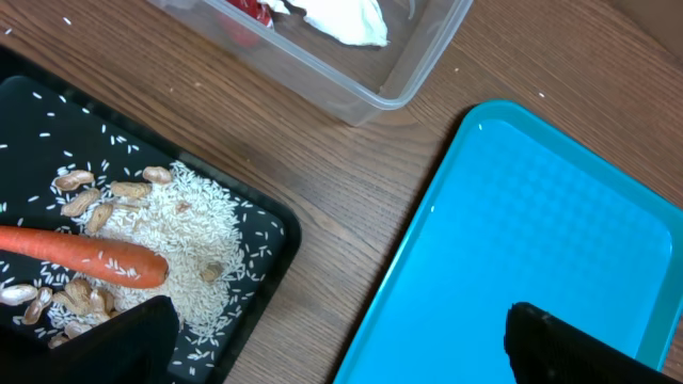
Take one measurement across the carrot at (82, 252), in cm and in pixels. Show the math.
Physical size ~ 2.5 cm
Endpoints: (78, 271), (87, 237)
Size in the image = sqrt((87 - 78)**2 + (271 - 237)**2) = 35 px
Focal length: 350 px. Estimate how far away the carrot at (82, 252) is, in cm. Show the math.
Depth = focal length * physical size / size in the image = 350 * 2.5 / 35 = 25.0 cm
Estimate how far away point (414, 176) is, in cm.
32.9
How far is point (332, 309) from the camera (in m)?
0.305
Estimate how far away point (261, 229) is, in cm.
29.4
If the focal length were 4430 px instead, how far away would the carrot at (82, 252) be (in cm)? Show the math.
Depth = focal length * physical size / size in the image = 4430 * 2.5 / 35 = 316.4 cm
